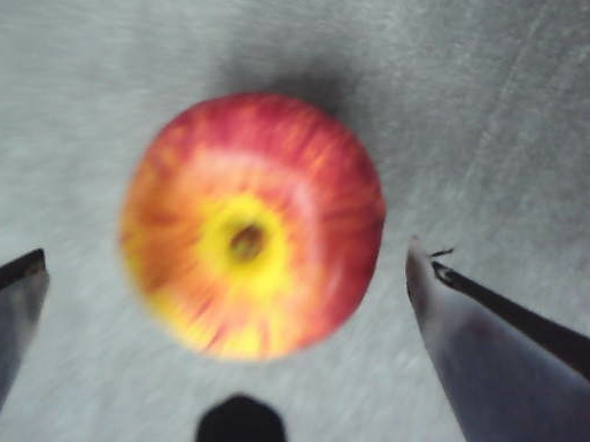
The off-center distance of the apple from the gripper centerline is 5 mm to the right.
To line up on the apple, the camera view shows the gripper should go up.
